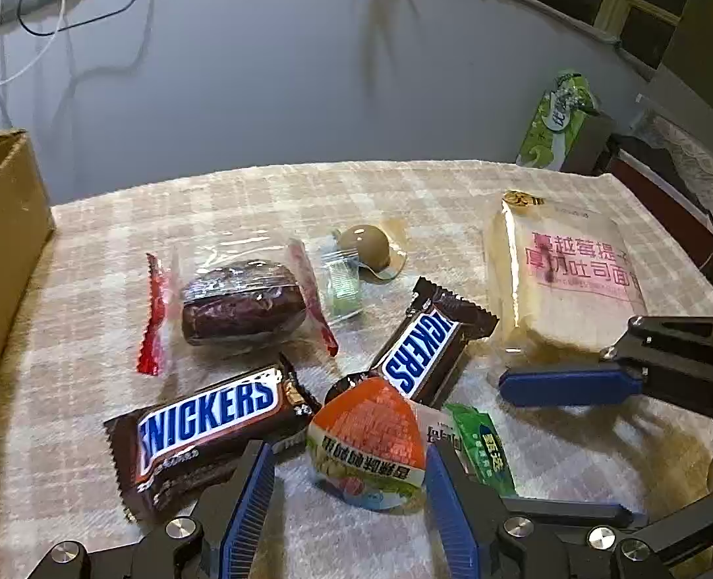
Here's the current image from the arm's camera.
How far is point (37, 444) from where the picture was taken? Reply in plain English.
The estimated depth of point (37, 444) from the camera is 4.4 inches.
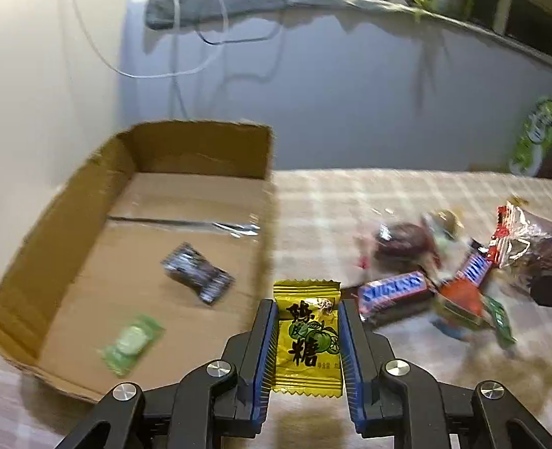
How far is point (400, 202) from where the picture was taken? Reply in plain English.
The estimated depth of point (400, 202) from the camera is 12.6 inches.
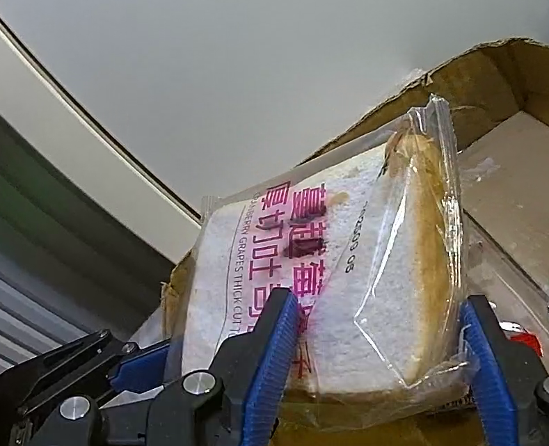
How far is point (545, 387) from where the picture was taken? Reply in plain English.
The estimated depth of point (545, 387) from the camera is 2.5 inches.
